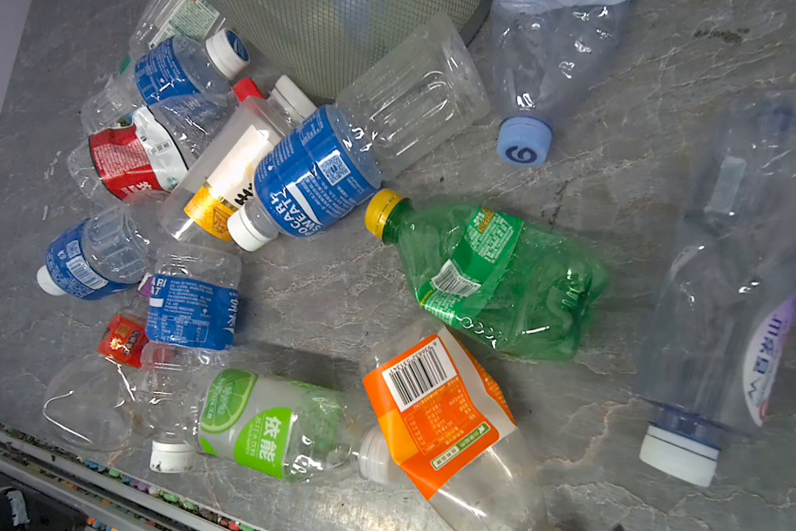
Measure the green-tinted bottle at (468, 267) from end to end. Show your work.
Actual size ≈ 14.3 cm
Edges: (367, 227), (587, 316)
Size in the image = √((587 - 367)² + (316 - 227)²) = 237 px
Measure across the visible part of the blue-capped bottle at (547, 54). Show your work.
Actual size ≈ 7.9 cm
Edges: (492, 47), (611, 64)
Size in the image = √((611 - 492)² + (64 - 47)²) = 120 px
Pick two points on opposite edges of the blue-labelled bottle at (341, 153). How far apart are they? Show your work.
Actual size ≈ 20.5 cm
Edges: (231, 236), (469, 58)
Size in the image = √((469 - 231)² + (236 - 58)²) = 297 px
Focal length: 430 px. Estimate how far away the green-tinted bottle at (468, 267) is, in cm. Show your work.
Depth = focal length · actual size / size in the image = 430 · 14.3 / 237 = 25.9 cm
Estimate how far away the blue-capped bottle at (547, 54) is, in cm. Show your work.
Depth = focal length · actual size / size in the image = 430 · 7.9 / 120 = 28.3 cm
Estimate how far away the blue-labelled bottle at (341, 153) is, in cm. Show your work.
Depth = focal length · actual size / size in the image = 430 · 20.5 / 297 = 29.7 cm
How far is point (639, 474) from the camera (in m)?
0.25
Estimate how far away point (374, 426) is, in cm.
27.8
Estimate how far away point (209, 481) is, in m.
0.36
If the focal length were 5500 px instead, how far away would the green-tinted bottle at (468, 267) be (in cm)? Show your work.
Depth = focal length · actual size / size in the image = 5500 · 14.3 / 237 = 331.9 cm
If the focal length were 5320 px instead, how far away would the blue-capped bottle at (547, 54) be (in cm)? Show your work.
Depth = focal length · actual size / size in the image = 5320 · 7.9 / 120 = 350.2 cm
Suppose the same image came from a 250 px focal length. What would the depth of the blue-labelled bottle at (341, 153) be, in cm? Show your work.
Depth = focal length · actual size / size in the image = 250 · 20.5 / 297 = 17.3 cm
